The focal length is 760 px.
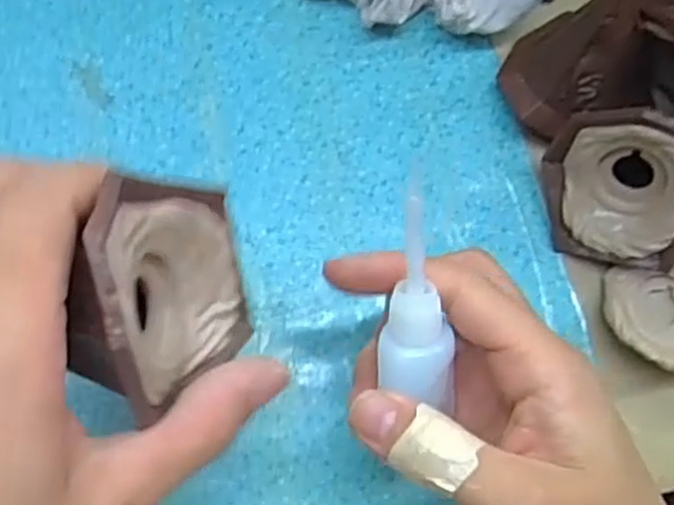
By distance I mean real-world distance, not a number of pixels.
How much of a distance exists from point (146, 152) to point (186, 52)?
0.168ft

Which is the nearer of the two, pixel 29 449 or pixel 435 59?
pixel 29 449

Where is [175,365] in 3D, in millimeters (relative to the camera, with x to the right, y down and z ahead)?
(-43, 30, 197)

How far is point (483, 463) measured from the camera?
0.216 meters

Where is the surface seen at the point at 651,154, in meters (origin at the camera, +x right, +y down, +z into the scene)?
(0.117, -0.036, 0.308)

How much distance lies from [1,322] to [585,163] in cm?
24.2

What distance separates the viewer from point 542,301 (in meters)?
0.329

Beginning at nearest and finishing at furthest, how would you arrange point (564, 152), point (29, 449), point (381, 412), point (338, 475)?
point (29, 449)
point (381, 412)
point (338, 475)
point (564, 152)

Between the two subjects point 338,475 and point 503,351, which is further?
point 338,475

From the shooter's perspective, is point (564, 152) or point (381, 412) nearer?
point (381, 412)

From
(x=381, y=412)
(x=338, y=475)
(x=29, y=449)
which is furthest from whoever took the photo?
(x=338, y=475)

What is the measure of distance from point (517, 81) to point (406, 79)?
4.7 cm

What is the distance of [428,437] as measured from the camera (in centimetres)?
22.1

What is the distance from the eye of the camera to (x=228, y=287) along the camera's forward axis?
0.217 meters

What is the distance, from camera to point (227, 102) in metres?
0.338

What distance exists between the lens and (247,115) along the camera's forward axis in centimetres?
33.8

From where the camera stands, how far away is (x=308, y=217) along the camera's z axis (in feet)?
1.073

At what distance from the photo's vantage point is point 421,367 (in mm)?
237

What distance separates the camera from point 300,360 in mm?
307

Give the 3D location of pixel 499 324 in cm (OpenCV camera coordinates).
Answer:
(4.8, 2.3, 23.6)

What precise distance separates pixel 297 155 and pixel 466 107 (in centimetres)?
7.8

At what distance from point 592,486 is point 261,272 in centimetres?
15.5

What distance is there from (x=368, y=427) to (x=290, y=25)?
200 mm
